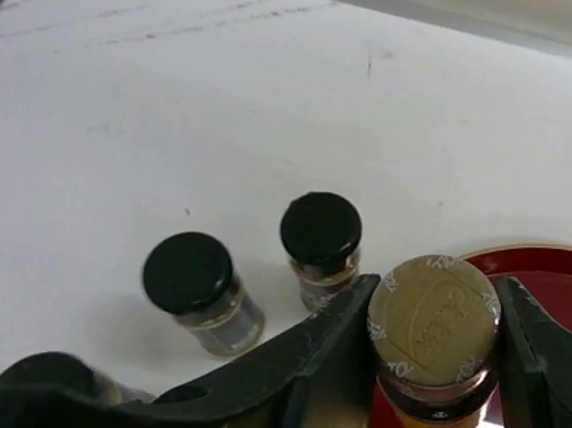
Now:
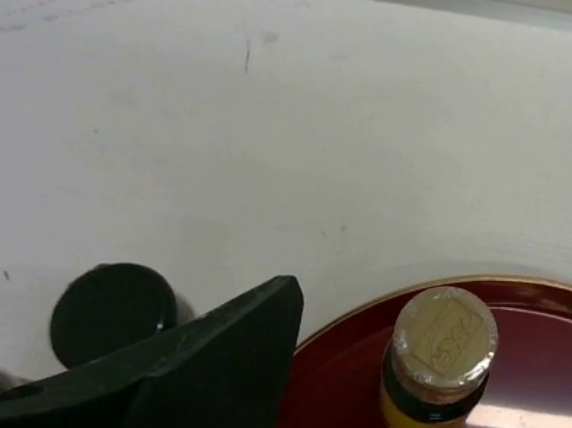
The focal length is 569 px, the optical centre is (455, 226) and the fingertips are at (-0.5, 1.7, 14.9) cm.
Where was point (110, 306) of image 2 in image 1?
[321, 220]
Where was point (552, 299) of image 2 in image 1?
out of view
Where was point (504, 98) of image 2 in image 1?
[566, 118]
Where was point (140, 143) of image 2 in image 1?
[290, 124]
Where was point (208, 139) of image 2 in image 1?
[340, 126]
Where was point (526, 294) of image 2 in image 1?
out of view
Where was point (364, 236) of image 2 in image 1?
[457, 211]
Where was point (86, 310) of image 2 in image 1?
[306, 221]
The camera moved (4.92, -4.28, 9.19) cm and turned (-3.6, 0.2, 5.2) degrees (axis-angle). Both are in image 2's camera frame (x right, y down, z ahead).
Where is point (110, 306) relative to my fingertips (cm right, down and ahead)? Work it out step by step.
Same point in image 1: (321, 220)
Lens distortion: small
Corrected for the turn = (321, 220) rotated by (3.6, -0.2, -5.2) degrees = (317, 197)
Disparity in x = 317 - 110 = 207 px
Pixels from centre = 317 - 455 = -138 px
Depth = (focal length * move right - pixels from centre * move ahead) / disparity = (569 * 4.92 - (-138) * 9.19) / 207 = (2799.48 - (-1268.22)) / 207 = 4067.7 / 207 = 19.7 cm
Right of the camera ≈ -12.1 cm
Down from the camera ≈ 2.8 cm
Offset = (right, down, depth) - fingertips = (-12.1, 2.8, 19.7) - (-0.5, 1.7, 14.9) = (-11.6, 1.1, 4.8) cm
Between the fingers? no
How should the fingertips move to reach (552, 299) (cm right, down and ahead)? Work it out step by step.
Same point in image 1: out of view, so can't triangulate
Depth ≈ 30.7 cm
Right of the camera = (x - centre x) * depth / focal length = (552 - 455) * 30.7 / 569 = 5.2 cm
Down from the camera = (y - centre y) * depth / focal length = (299 - 226) * 30.7 / 569 = 3.9 cm
Offset = (right, down, depth) - fingertips = (5.2, 3.9, 30.7) - (-0.5, 1.7, 14.9) = (5.7, 2.2, 15.8) cm
Between the fingers? no
